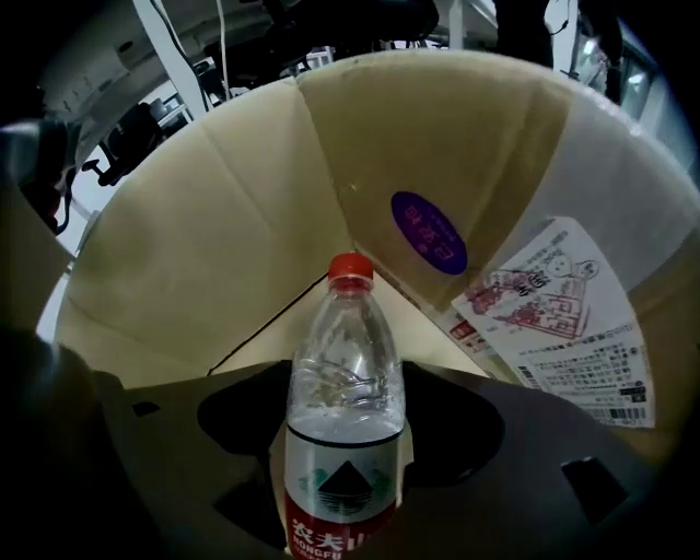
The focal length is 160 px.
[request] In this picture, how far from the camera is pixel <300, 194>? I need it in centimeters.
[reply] 10.4 cm.
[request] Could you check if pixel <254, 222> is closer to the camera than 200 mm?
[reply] Yes.
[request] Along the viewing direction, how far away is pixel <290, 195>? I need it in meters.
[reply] 0.101 m.
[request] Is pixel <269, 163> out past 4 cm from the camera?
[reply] Yes.
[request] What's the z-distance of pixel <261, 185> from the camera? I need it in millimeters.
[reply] 87 mm.
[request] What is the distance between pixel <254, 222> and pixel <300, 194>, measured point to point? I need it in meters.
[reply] 0.037 m.
